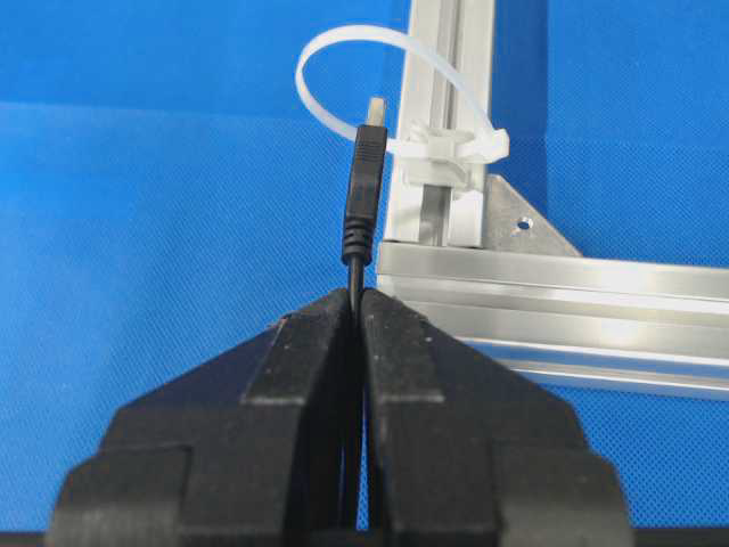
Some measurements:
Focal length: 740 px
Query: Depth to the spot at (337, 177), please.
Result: 26.3 centimetres or so.
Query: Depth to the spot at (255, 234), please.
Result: 25.4 centimetres or so.
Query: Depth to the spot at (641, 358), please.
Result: 19.8 centimetres or so.
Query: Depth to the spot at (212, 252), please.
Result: 25.1 centimetres or so.
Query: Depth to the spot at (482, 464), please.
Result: 7.0 centimetres or so.
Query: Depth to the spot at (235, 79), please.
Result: 28.7 centimetres or so.
